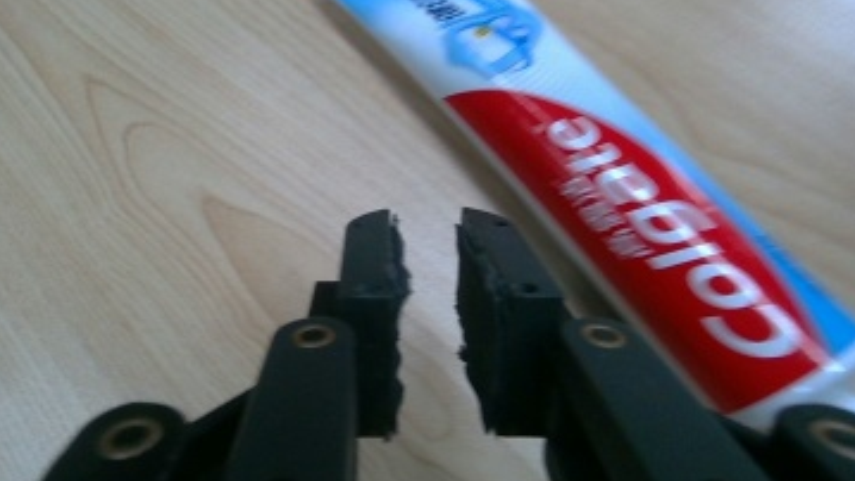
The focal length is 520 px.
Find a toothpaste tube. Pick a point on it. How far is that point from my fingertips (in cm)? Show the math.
Where the fingertips would meet: at (423, 253), depth ~ 11.2 cm
Toothpaste tube: at (763, 341), depth ~ 10.9 cm
Ahead = object depth - fingertip depth = 10.9 - 11.2 = -0.3 cm
Right of the fingertips ~ 7.2 cm
Down from the fingertips ~ 1.9 cm
Total distance = sqrt(ahead**2 + right**2 + down**2) = sqrt((-0.3)**2 + 7.2**2 + 1.9**2) = 7.5 cm
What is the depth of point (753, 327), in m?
0.110
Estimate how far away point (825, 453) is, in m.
0.053
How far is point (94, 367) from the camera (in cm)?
14.9
